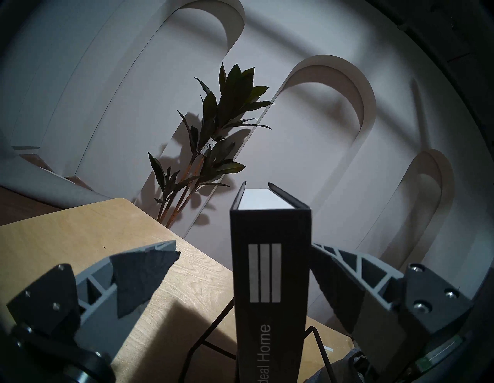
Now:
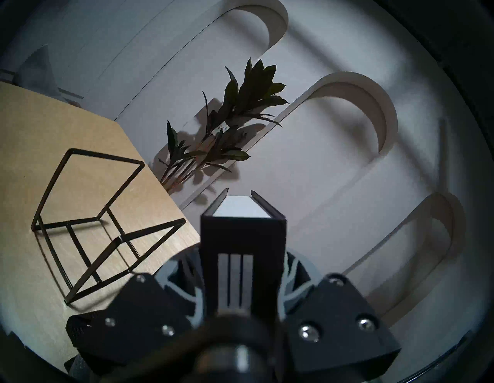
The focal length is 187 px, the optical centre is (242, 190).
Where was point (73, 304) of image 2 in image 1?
out of view
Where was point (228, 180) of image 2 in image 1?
[224, 192]
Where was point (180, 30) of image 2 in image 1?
[128, 45]
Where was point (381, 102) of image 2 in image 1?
[354, 77]
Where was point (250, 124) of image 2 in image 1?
[235, 132]
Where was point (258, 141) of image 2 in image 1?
[245, 146]
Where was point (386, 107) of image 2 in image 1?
[359, 82]
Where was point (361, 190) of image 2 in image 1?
[356, 168]
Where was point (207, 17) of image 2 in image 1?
[154, 24]
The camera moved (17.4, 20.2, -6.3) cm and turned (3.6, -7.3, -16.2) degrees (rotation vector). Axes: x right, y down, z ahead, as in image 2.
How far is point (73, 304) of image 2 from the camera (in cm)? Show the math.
In image 1: out of view, so can't triangulate
Depth ≈ 17.5 cm
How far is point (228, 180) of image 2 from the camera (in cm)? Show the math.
In image 1: (224, 192)
Lens distortion: small
Corrected for the turn = (224, 192) rotated by (-3.6, 7.3, 16.2) degrees = (246, 202)
Shift in y = 202 - 180 = 22 px
Pixels from centre = 202 - 190 = 12 px
Depth = (focal length * move down - pixels from centre * move ahead) / shift = (187 * 20.2 - 12 * (-6.3)) / 22 = (3777.4 - (-75.6)) / 22 = 3853 / 22 = 175.1 cm
